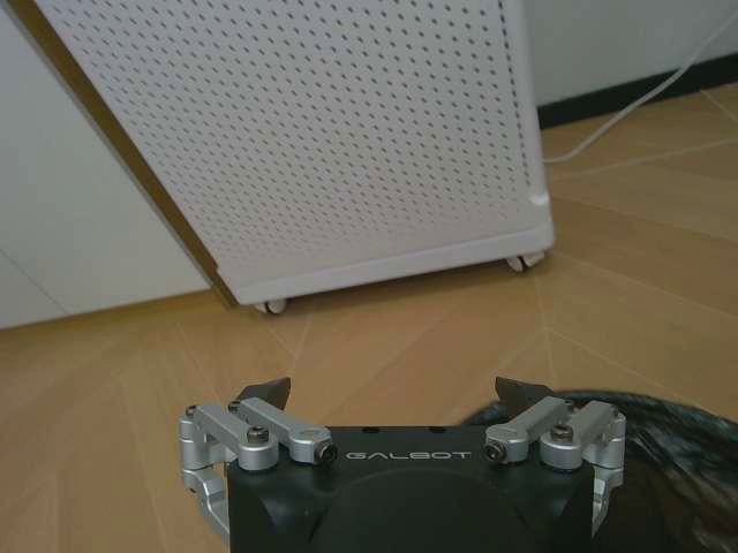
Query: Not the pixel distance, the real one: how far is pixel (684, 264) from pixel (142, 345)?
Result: 38.7 inches
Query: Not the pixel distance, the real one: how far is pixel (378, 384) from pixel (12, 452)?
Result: 27.6 inches
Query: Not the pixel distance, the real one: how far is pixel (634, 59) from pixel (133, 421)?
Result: 48.0 inches
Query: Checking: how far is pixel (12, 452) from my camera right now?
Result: 32.3 inches
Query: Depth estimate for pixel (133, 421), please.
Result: 30.6 inches
